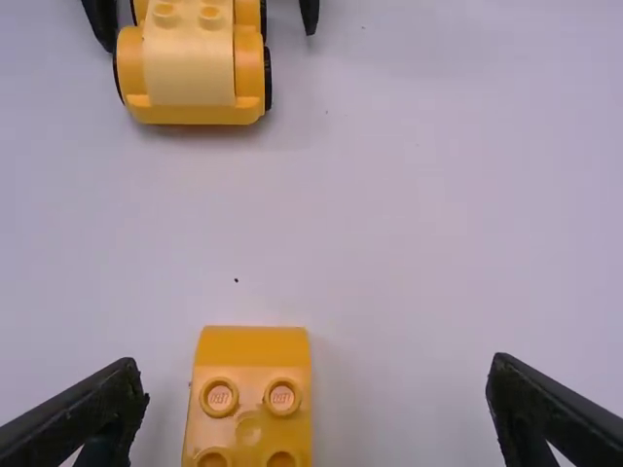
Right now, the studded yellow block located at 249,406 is two centimetres from the gripper tips.
